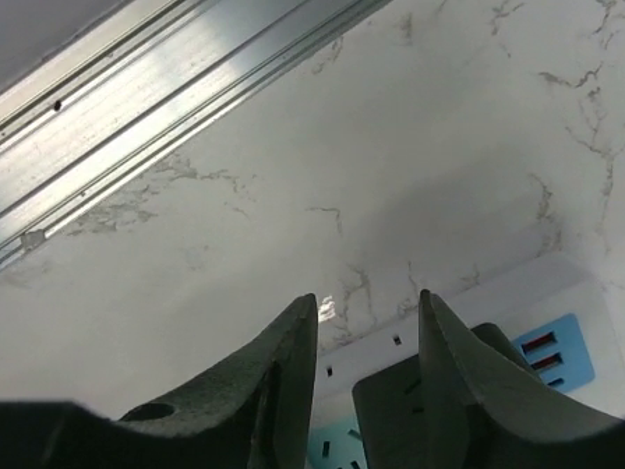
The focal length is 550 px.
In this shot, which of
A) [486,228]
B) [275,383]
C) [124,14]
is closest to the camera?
[275,383]

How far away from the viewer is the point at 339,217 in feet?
0.69

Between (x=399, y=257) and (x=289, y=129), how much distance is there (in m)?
0.07

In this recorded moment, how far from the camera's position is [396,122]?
20.0 cm

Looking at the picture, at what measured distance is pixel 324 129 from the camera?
0.20 metres

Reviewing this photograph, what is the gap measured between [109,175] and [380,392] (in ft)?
0.40

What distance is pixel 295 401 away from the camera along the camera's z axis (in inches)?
4.08

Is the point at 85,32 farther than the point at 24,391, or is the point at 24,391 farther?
the point at 24,391

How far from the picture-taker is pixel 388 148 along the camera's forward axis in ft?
0.67

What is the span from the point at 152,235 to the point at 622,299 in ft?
0.65

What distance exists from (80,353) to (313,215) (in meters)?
0.11

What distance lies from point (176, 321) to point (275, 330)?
115 mm

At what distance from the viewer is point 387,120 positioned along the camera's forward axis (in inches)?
7.88

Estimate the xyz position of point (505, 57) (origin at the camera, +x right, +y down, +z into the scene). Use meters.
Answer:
(0.071, -0.065, 0.195)

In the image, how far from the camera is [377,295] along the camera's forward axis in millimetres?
222

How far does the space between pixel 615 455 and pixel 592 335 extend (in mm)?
188

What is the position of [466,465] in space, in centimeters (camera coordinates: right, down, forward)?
(2.0, 3.0, 7.0)

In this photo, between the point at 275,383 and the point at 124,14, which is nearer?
the point at 275,383

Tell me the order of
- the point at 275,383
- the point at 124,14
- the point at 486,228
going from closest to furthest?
the point at 275,383
the point at 124,14
the point at 486,228

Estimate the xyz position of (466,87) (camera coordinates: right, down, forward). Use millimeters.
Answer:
(57, -54, 197)

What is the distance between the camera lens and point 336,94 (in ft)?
0.65

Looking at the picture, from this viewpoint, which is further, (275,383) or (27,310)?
(27,310)

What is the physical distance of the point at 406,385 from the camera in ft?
0.59
